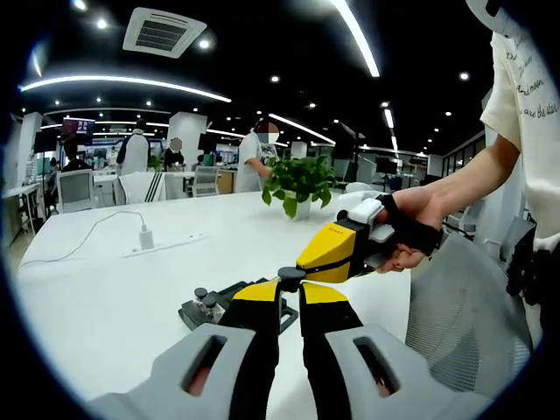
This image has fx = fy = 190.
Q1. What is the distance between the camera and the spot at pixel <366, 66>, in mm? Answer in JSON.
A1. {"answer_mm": 2396}

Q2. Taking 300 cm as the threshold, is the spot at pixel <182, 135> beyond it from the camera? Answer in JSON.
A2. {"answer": true}

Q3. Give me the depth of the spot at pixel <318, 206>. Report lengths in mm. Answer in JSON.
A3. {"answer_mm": 1178}

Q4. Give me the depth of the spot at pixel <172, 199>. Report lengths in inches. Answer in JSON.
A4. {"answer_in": 38.6}

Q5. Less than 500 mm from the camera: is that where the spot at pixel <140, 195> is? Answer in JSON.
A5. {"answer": false}

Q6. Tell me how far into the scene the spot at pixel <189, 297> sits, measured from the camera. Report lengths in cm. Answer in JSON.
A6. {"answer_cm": 26.8}

